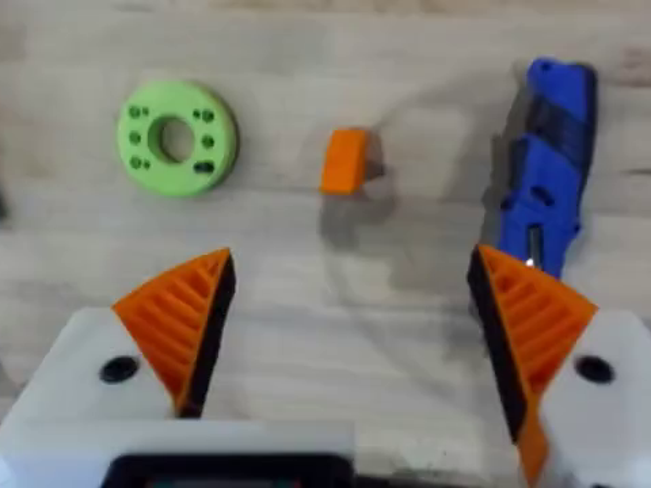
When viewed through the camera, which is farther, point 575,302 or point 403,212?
point 403,212

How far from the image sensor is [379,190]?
14.84 inches

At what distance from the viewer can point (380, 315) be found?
0.398m

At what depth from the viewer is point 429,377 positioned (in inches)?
15.85

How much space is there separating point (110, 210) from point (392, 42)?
0.861ft

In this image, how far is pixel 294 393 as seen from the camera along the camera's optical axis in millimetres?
426

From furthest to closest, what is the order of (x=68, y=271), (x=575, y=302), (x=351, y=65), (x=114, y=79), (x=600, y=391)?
1. (x=68, y=271)
2. (x=114, y=79)
3. (x=351, y=65)
4. (x=575, y=302)
5. (x=600, y=391)

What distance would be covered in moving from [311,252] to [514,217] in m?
0.156

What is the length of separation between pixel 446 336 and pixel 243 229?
0.184 metres

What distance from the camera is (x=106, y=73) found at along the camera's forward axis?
0.394 m

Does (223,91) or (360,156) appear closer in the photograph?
(360,156)

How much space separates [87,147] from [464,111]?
299 mm

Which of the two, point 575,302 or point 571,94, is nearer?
point 575,302

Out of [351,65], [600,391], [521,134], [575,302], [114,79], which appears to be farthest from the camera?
[114,79]

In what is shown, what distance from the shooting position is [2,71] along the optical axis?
1.338 feet

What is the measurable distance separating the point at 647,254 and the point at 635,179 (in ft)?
0.184

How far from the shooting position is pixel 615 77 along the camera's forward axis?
33.6 cm

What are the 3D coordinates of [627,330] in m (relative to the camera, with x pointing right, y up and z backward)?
(0.077, -0.022, -0.124)

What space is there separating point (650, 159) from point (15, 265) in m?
0.516

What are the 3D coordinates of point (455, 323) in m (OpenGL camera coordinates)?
(0.102, -0.063, -0.389)

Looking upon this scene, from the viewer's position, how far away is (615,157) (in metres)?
0.345

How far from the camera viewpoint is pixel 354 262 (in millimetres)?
392

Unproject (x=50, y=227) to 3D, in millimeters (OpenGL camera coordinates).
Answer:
(-232, 14, -428)
